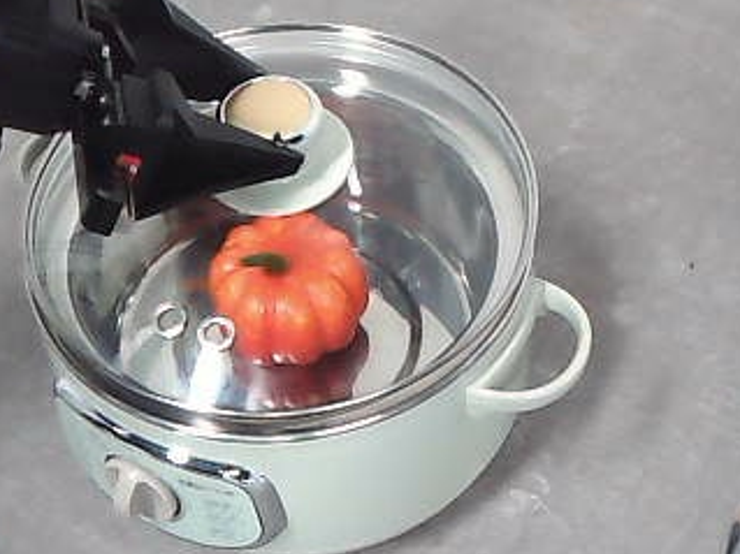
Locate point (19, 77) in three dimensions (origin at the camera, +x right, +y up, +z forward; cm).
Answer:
(-13.0, 7.4, 39.4)

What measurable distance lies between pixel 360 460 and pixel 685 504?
203 millimetres

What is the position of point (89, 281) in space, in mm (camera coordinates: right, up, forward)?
(-142, -2, 529)

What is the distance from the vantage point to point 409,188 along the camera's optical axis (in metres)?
0.565

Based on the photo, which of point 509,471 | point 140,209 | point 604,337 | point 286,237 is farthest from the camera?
point 604,337

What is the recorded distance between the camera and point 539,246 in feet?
2.142

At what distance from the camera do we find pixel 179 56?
1.558 ft

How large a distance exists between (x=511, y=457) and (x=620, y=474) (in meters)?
0.058

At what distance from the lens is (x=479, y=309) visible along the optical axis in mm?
488

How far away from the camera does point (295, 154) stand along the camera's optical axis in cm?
44.6

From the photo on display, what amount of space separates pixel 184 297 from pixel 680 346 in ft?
0.938

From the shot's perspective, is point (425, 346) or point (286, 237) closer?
point (286, 237)

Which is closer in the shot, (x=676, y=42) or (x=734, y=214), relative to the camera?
(x=734, y=214)

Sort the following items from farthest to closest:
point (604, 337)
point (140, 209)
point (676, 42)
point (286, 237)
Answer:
point (676, 42)
point (604, 337)
point (286, 237)
point (140, 209)

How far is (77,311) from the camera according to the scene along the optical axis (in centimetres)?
49.4

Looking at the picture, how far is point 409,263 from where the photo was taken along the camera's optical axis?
0.590m

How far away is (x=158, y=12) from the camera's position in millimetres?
461

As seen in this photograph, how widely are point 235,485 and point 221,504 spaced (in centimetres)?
1.8

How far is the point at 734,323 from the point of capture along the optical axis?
61.6 cm

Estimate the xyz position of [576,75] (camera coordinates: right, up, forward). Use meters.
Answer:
(0.146, 0.142, 0.752)

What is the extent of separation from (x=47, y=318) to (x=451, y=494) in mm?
208

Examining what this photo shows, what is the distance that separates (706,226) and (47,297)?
1.328ft
